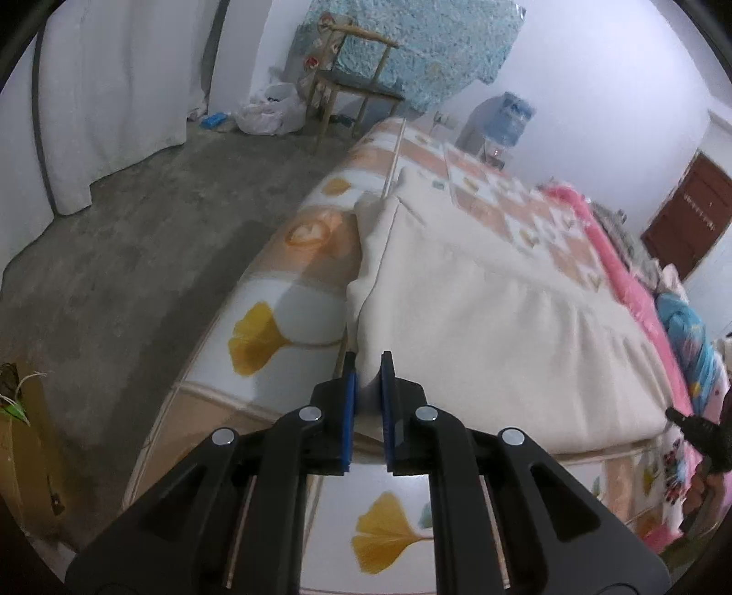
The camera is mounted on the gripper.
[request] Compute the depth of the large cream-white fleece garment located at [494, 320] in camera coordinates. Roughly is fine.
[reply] 19 cm
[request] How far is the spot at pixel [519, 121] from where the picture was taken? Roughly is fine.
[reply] 143 cm
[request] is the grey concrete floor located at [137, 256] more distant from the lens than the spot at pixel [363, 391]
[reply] yep
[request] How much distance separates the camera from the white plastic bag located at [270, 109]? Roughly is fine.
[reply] 121 cm
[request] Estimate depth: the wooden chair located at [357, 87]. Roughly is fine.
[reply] 106 cm
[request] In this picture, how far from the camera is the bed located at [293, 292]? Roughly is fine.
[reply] 18 cm
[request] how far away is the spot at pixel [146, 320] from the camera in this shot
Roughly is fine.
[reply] 55 cm
